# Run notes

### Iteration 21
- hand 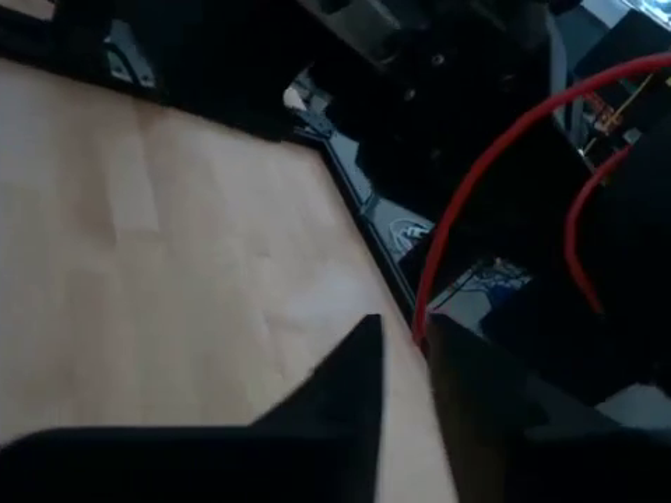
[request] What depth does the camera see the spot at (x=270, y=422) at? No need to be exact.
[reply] 59 millimetres.
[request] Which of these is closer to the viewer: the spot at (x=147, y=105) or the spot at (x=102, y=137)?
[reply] The spot at (x=102, y=137).
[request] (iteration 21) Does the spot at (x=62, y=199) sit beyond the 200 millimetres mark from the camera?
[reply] Yes.

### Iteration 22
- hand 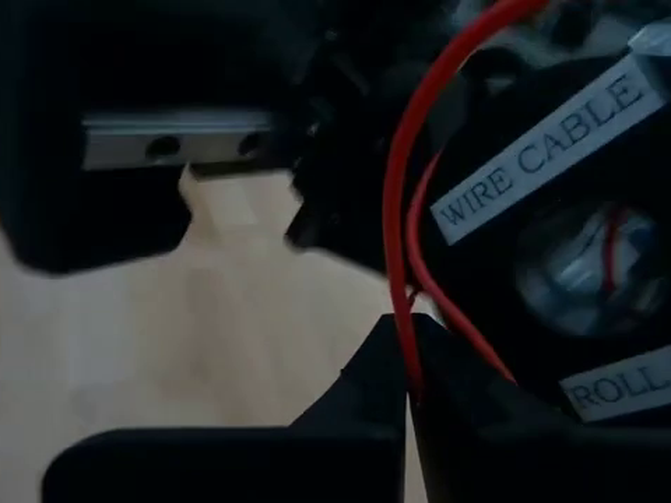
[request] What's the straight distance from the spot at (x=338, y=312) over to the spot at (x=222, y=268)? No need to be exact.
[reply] 109 millimetres.
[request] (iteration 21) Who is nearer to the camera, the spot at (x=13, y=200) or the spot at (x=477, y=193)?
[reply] The spot at (x=477, y=193).
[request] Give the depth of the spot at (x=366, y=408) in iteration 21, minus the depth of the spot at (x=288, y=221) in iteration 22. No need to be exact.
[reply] -417 millimetres.

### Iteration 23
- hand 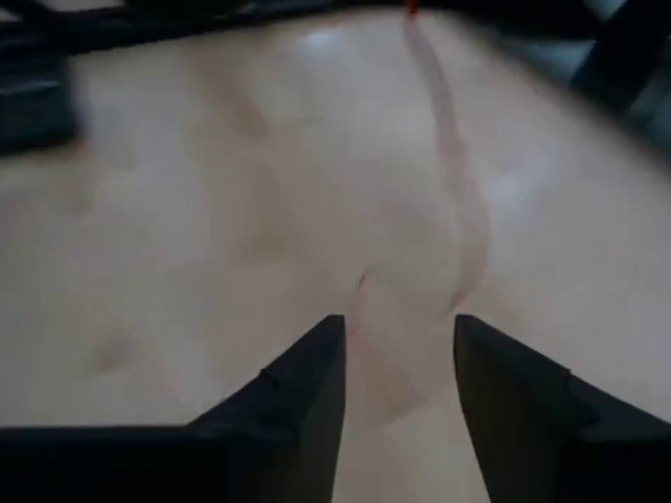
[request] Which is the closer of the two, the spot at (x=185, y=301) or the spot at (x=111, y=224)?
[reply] The spot at (x=185, y=301).

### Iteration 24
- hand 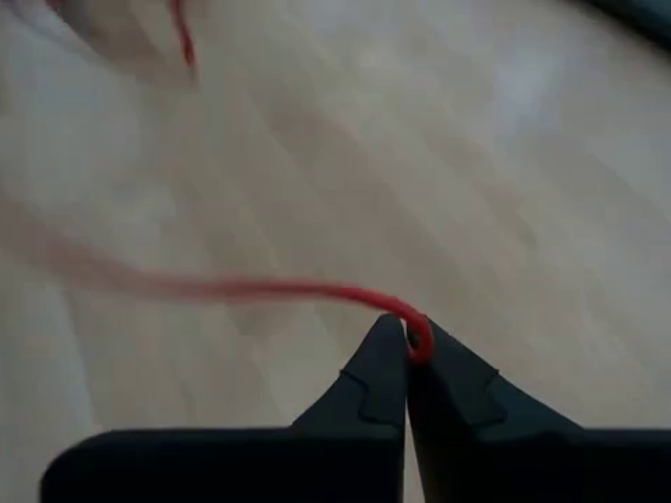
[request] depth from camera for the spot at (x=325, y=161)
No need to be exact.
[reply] 335 millimetres.
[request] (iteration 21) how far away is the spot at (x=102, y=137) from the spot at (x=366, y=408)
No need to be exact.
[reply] 539 millimetres.

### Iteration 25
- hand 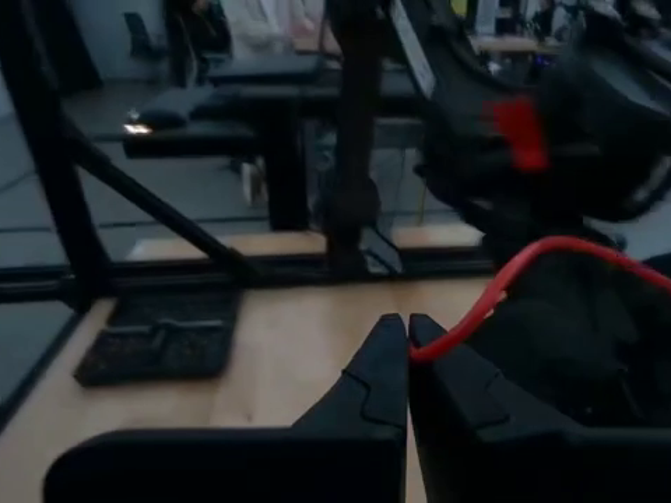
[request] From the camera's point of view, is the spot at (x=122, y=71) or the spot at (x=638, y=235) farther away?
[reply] The spot at (x=122, y=71).
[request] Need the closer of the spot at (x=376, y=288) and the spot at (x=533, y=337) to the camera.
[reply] The spot at (x=533, y=337).
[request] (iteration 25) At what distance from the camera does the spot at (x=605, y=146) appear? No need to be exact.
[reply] 186 millimetres.

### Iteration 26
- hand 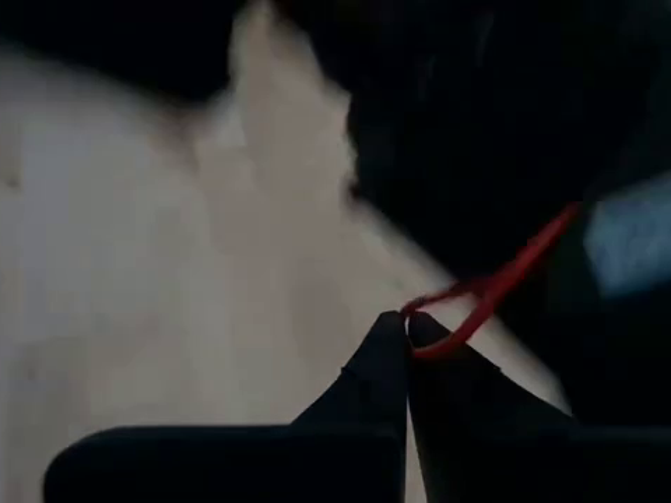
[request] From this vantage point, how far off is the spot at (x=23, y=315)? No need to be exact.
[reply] 306 millimetres.
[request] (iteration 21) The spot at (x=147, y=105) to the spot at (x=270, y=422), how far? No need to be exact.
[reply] 622 millimetres.
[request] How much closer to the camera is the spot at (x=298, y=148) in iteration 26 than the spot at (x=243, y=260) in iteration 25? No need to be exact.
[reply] 263 millimetres.
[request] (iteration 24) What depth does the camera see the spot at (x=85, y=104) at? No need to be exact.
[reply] 405 millimetres.
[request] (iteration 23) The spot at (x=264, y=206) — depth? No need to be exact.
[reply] 396 millimetres.
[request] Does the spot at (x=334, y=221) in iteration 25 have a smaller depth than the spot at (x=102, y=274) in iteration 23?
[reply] No.
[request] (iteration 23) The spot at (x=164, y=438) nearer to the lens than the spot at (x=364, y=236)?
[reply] Yes.
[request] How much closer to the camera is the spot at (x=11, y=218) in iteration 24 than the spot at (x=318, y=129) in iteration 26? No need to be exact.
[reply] 84 millimetres.
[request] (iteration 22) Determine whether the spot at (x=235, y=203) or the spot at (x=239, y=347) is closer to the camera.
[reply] The spot at (x=239, y=347).
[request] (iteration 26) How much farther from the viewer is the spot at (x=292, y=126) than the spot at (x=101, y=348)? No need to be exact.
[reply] 126 millimetres.
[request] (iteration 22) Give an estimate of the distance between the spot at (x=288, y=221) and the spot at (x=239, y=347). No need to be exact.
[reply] 168 millimetres.
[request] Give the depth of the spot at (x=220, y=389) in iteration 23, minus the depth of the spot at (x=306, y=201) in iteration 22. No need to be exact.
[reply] 166 millimetres.
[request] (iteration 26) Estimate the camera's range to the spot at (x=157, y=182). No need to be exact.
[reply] 374 millimetres.
